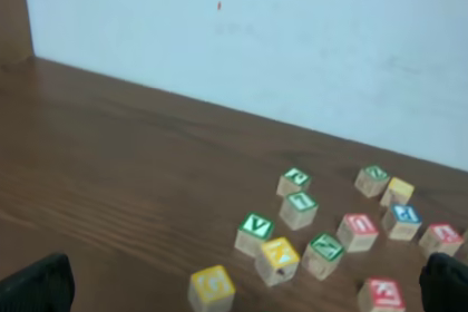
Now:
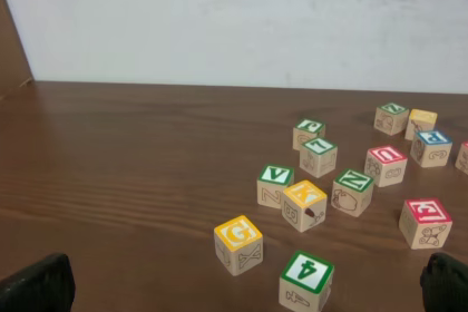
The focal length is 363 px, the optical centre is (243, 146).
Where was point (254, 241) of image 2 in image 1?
[227, 296]
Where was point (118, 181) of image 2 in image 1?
[105, 195]
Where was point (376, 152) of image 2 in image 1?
[351, 219]
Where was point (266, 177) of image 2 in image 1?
[247, 227]
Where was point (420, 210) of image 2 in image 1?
[379, 291]
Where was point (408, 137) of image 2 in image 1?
[383, 203]
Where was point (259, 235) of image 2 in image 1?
[232, 291]
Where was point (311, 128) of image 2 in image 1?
[297, 180]
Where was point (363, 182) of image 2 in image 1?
[334, 250]
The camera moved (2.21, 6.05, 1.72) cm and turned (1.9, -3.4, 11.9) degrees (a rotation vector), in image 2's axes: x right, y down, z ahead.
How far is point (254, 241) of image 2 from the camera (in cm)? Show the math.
In image 1: (227, 296)
Lens distortion: small
With the camera's turn undone = (227, 296) rotated by (-1.9, 3.4, -11.9) degrees = (281, 308)
Parallax in y = 308 - 241 = 67 px
Pixels from centre = 308 - 146 = 162 px
Depth = (focal length * move down - pixels from centre * move ahead) / parallax = (363 * 6.05 - 162 * 1.72) / 67 = (2196.15 - 278.64) / 67 = 1917.51 / 67 = 28.6 cm
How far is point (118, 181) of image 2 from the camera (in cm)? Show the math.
In image 1: (105, 195)
Lens distortion: small
With the camera's turn undone = (105, 195) rotated by (-1.9, 3.4, -11.9) degrees = (142, 231)
Parallax in y = 231 - 181 = 50 px
Pixels from centre = 231 - 146 = 85 px
Depth = (focal length * move down - pixels from centre * move ahead) / parallax = (363 * 6.05 - 85 * 1.72) / 50 = (2196.15 - 146.2) / 50 = 2049.95 / 50 = 41.0 cm
